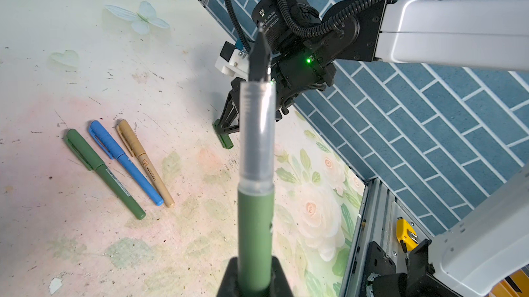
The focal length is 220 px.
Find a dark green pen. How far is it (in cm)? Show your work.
Position in the image: (79, 147)
Edge pixels: (67, 132), (142, 218)
Apparent size = sqrt((142 - 67)^2 + (218 - 132)^2) = 114 px
Physical size: about 13.5 cm
Distance = focal length * physical size / apparent size = 220 * 13.5 / 114 = 26.1 cm
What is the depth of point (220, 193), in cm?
34.8
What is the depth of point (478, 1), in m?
0.184
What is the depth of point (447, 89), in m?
0.461
